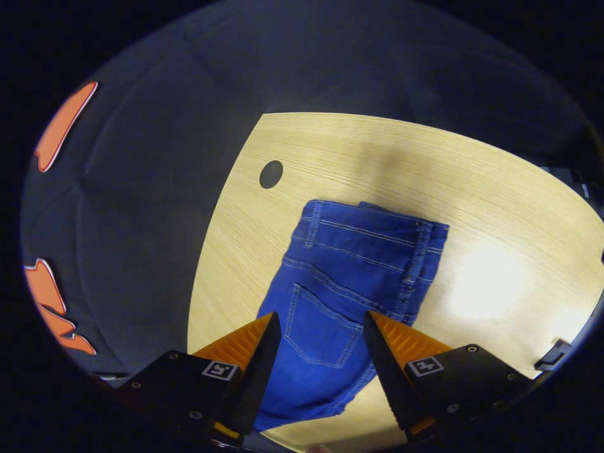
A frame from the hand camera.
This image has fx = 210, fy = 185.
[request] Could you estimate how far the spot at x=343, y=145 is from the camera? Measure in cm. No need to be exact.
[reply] About 28 cm
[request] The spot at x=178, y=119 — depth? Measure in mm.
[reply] About 267 mm
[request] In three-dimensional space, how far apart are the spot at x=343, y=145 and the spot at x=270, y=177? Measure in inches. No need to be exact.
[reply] About 6 in
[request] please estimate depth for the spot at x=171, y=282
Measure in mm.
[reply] About 421 mm
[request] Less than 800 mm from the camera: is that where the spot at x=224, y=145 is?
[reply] Yes
